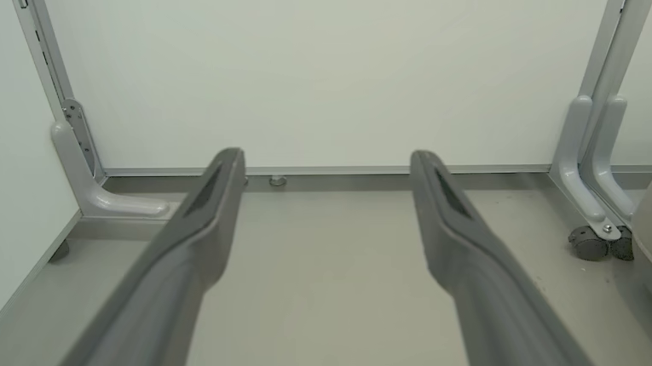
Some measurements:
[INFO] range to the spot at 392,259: 0.80 m.
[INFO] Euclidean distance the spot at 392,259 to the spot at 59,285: 0.61 m.
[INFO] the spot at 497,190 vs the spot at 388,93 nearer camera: The spot at 388,93.
